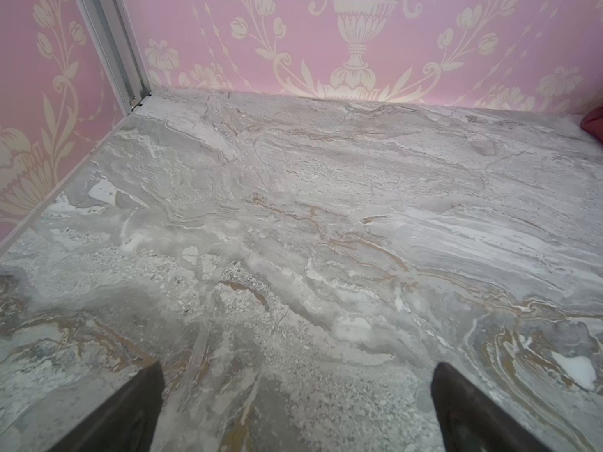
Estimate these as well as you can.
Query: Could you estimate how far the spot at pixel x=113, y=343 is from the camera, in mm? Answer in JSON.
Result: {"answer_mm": 161}
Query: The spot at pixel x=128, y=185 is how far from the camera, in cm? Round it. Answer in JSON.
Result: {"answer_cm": 25}
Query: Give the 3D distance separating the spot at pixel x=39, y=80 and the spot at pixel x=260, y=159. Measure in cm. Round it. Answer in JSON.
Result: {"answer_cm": 25}
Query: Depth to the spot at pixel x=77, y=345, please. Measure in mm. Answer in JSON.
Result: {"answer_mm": 159}
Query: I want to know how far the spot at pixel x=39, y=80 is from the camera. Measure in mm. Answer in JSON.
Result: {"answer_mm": 283}
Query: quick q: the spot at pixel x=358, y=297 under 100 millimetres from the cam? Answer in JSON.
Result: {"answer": false}
